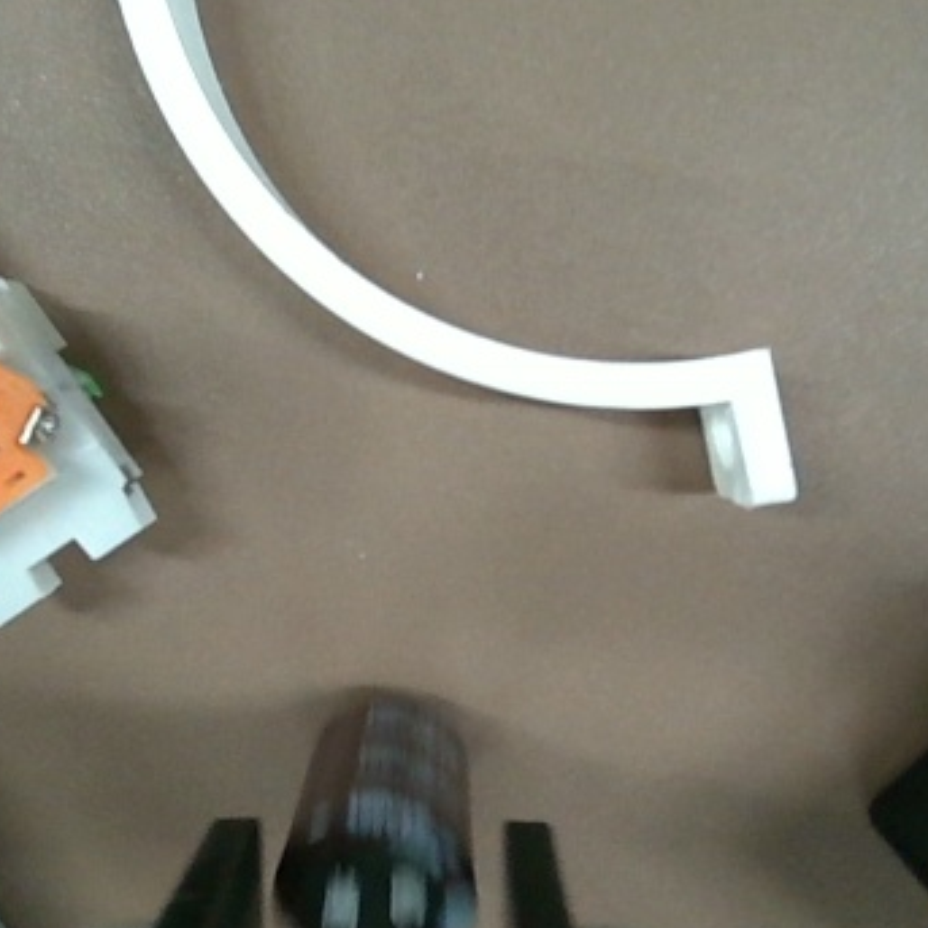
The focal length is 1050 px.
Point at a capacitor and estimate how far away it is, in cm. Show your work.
Position in the image: (374, 815)
Edges: (290, 829), (469, 829)
Size in pixels = 469 - 290 = 179 px
True size ≈ 2.7 cm
Depth = focal length · true size / size in pixels = 1050 · 2.7 / 179 = 15.8 cm
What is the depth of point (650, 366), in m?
0.164
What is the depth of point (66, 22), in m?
0.178
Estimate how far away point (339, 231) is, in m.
0.184
